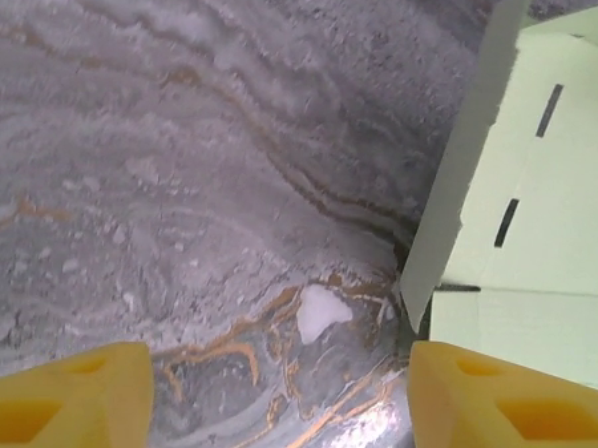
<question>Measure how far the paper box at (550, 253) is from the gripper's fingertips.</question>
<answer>approximately 16.1 centimeters</answer>
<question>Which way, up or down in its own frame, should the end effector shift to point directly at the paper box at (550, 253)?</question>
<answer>down</answer>
